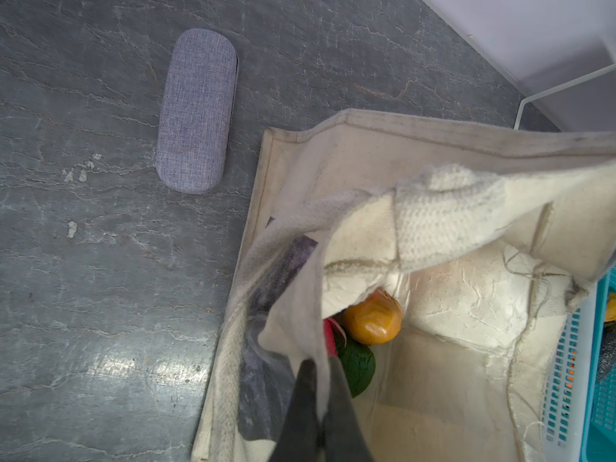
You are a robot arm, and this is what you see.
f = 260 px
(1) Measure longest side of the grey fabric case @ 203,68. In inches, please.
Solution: 6.2 inches
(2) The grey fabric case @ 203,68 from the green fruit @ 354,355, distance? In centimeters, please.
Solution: 31.1 centimeters
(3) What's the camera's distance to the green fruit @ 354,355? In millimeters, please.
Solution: 264 millimeters
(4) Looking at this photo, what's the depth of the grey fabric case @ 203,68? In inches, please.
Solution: 10.3 inches
